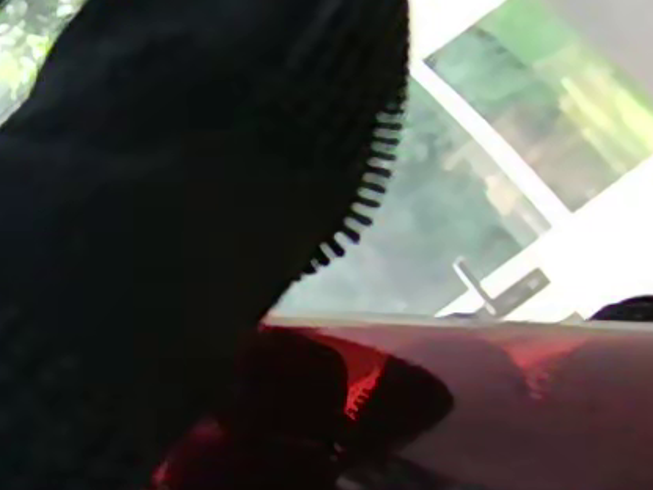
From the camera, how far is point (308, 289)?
2.156 ft

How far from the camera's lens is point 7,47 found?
3.287 feet

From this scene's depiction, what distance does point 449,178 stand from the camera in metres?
0.65

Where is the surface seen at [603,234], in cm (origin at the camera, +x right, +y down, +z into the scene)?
(17.2, -0.3, 57.7)

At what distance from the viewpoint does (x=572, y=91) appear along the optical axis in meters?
0.63

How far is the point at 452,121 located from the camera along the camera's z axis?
66.6 centimetres

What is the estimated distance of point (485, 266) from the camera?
60.2 cm

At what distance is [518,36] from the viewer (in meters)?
0.67

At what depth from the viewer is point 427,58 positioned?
708 mm

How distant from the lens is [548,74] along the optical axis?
646mm
